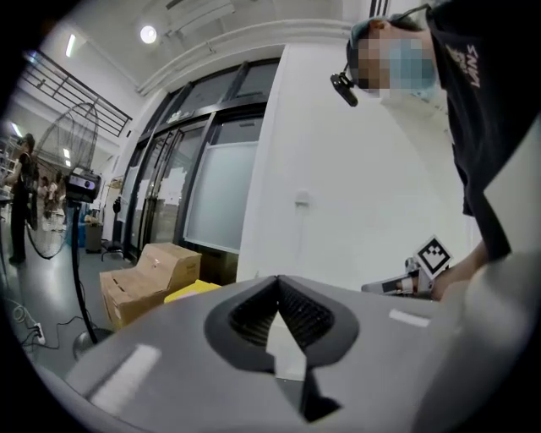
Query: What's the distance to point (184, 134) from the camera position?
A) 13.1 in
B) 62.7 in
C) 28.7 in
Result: B)
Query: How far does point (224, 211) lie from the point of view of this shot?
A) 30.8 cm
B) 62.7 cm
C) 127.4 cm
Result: C)
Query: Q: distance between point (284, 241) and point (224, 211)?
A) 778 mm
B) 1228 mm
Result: A)
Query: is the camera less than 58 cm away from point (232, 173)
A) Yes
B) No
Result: B)
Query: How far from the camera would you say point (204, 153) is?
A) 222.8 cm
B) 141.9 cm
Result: B)
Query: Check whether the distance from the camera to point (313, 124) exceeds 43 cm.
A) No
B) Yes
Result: B)
